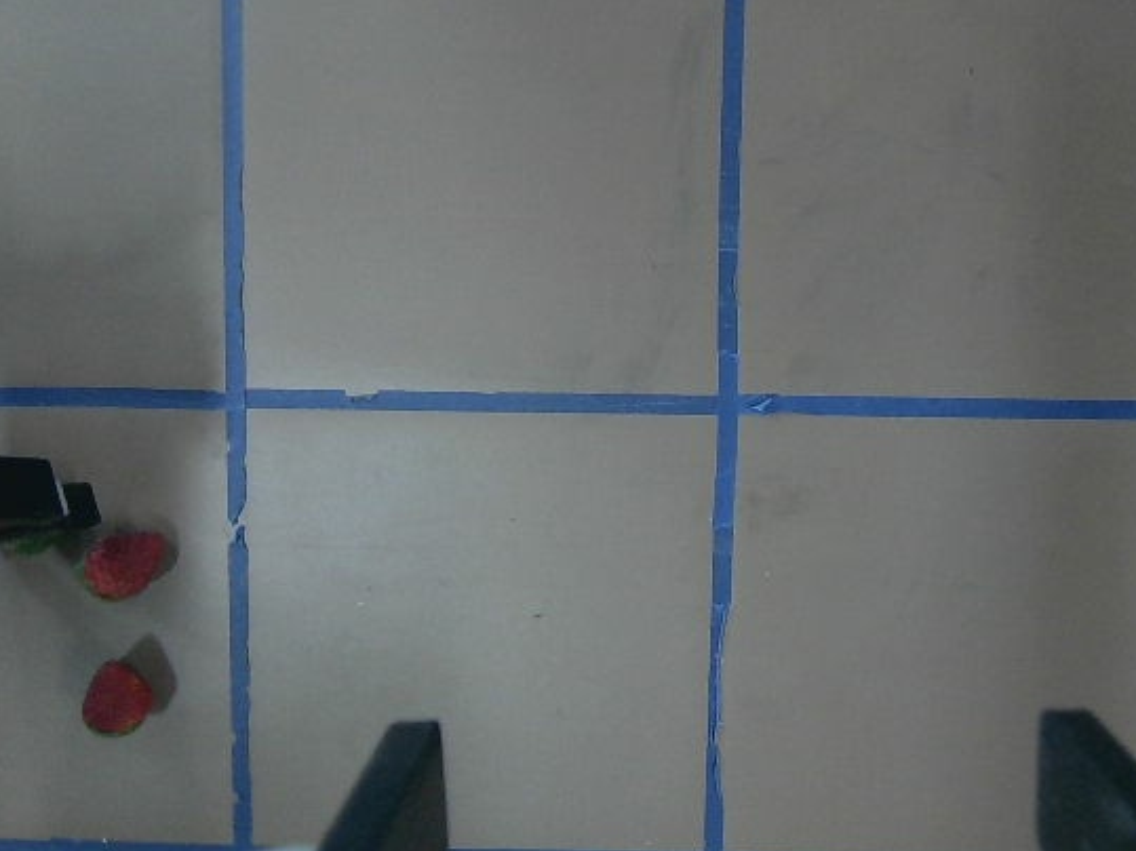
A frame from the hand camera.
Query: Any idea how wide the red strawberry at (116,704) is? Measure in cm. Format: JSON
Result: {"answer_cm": 3.1}
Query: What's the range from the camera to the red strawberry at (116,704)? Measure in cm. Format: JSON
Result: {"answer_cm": 46.8}
